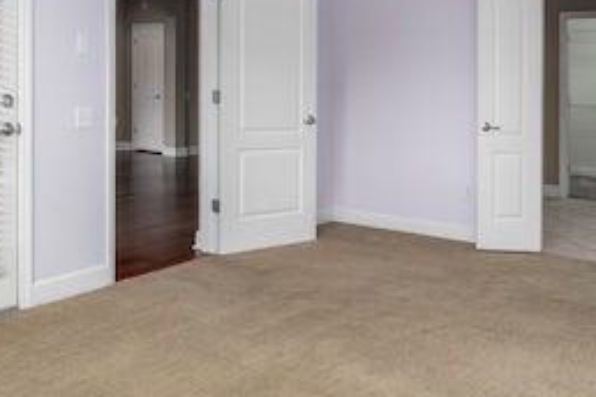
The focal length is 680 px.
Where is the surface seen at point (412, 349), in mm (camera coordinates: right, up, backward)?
(531, -686, -3233)

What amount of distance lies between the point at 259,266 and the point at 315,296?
752 millimetres

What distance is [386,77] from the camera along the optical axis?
590 cm

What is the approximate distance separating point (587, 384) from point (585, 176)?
7.58 metres

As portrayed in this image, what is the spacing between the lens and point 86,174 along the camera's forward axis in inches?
156

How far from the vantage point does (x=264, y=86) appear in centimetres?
509

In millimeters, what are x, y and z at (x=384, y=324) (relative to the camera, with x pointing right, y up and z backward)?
(447, -632, -3579)

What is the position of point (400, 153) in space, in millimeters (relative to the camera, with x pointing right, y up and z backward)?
(897, 412, -5899)

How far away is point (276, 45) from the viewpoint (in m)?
5.13

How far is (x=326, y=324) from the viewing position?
356cm

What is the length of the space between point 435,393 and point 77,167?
234 cm

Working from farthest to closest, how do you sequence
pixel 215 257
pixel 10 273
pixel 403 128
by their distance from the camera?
pixel 403 128 > pixel 215 257 > pixel 10 273

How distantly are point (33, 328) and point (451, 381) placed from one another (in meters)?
2.01

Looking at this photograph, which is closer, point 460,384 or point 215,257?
point 460,384

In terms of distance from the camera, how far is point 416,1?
5650 millimetres

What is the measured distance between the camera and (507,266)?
481 centimetres

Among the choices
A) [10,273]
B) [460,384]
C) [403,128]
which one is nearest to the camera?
[460,384]

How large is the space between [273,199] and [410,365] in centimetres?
242

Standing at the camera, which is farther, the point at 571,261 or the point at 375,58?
the point at 375,58

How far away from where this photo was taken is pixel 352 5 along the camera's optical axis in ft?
19.6

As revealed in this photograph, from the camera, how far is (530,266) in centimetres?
481

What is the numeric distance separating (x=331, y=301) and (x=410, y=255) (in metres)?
1.32

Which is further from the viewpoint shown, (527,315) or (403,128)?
(403,128)
